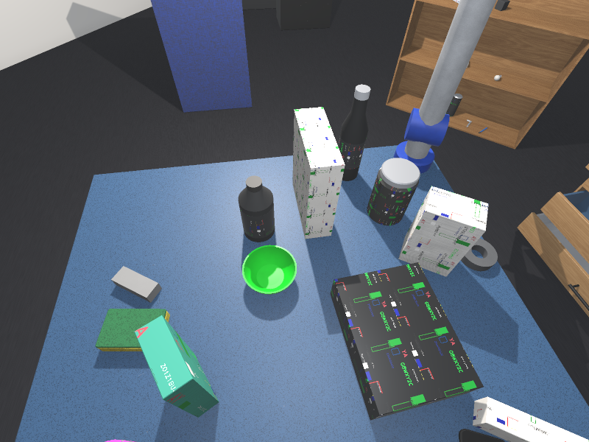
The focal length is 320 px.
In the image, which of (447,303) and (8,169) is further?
(8,169)

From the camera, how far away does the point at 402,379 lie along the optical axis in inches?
18.52

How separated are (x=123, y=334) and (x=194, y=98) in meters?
1.740

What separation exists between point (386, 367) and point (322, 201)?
29.7 cm

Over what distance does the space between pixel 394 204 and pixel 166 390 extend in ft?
1.669

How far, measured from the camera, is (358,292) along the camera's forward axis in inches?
21.75

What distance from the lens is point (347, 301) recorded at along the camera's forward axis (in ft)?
1.776

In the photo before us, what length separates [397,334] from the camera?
510 mm

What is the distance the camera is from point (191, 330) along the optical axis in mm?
568

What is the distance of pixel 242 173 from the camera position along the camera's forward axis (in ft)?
2.652

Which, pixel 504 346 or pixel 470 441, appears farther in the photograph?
pixel 504 346

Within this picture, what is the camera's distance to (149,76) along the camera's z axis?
2279 mm

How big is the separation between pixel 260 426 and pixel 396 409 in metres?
0.204

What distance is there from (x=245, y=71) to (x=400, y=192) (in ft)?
5.198

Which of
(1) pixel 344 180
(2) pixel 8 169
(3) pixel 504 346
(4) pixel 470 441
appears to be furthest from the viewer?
(2) pixel 8 169

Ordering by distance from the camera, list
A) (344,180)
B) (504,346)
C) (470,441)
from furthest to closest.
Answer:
(344,180)
(504,346)
(470,441)

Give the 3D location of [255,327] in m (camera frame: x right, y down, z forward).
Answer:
(-0.070, 0.192, 0.574)

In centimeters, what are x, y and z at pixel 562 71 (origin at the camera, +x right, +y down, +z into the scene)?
(137.7, -76.7, 163.9)

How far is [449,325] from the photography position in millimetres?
520

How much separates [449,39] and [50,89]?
2546 mm

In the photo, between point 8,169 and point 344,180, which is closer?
point 344,180

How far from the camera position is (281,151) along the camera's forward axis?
1.821 meters

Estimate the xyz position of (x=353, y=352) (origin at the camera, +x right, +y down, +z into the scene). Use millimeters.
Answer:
(96, 215, 522)
